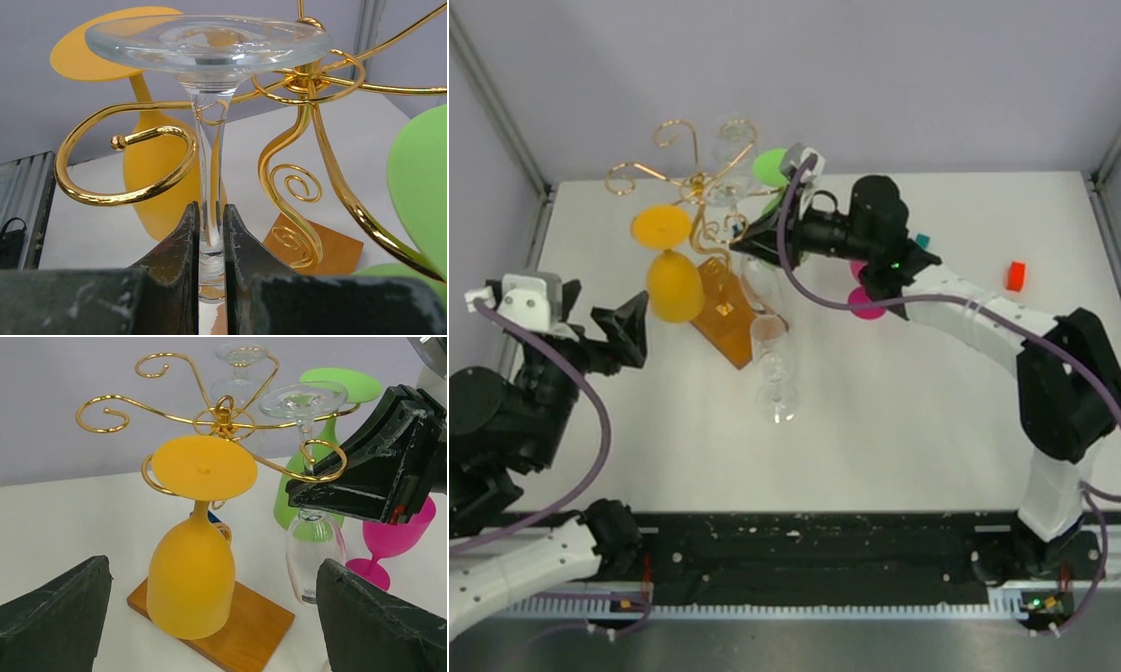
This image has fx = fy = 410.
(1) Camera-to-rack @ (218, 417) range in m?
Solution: 0.368 meters
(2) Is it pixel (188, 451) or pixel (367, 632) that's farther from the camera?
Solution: pixel (188, 451)
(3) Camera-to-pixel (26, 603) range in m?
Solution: 0.096 meters
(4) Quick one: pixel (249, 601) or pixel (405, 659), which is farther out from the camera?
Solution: pixel (249, 601)
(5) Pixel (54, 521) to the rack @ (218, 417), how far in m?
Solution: 0.456 meters
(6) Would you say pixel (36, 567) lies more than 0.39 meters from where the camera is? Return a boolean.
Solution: true
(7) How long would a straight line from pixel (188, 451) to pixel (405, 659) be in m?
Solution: 0.240 meters
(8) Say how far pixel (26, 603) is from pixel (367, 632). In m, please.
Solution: 0.083 meters
